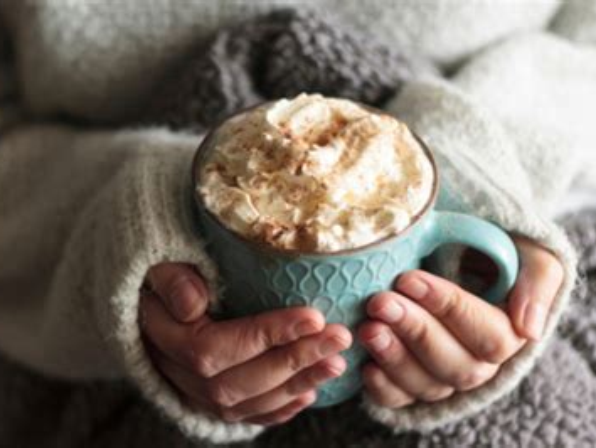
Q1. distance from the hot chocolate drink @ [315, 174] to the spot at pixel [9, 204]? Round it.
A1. About 0.26 m apart.

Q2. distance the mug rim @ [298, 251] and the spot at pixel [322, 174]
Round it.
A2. Somewhere around 0.03 m.

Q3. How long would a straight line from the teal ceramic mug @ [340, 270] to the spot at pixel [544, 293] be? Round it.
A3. The distance is about 0.11 m.

